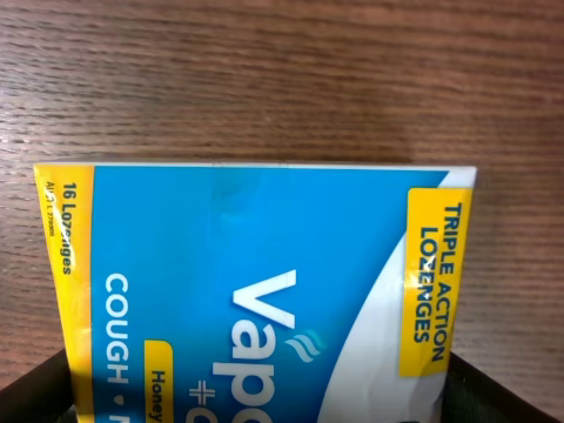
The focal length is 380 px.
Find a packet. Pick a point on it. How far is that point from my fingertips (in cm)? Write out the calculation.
Where the fingertips would meet: pixel (263, 350), depth ≈ 9.5 cm
Packet: pixel (259, 277), depth ≈ 7.0 cm
Forward = object depth - fingertip depth = 7.0 - 9.5 = -2.5 cm
Right of the fingertips ≈ -0.1 cm
Down from the fingertips ≈ -2.2 cm
Straight-line distance = √(forward² + right² + down²) = √((-2.5)² + (-0.1)² + (-2.2)²) = 3.3 cm
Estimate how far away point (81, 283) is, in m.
0.071
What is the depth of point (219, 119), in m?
0.096
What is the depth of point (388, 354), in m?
0.069
